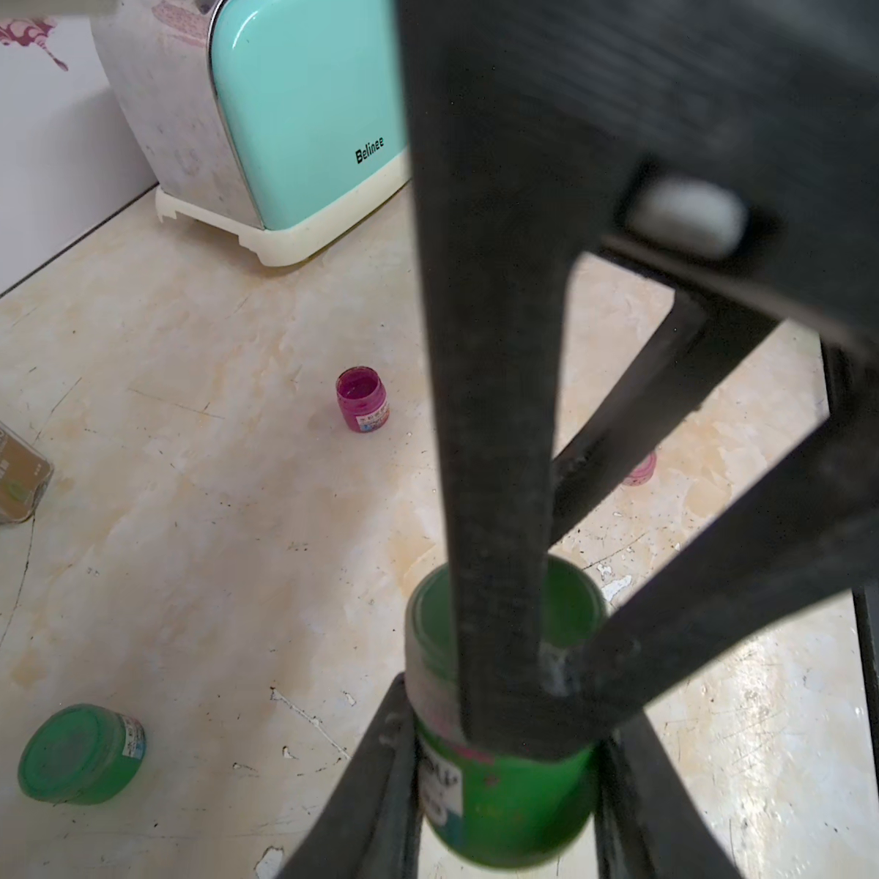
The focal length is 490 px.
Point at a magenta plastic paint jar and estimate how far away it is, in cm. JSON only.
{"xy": [360, 392], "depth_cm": 35.1}
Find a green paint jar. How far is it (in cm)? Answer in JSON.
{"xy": [82, 755], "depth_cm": 20.9}
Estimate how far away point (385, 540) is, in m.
0.30
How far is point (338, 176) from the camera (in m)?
0.47
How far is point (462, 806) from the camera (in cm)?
7.3
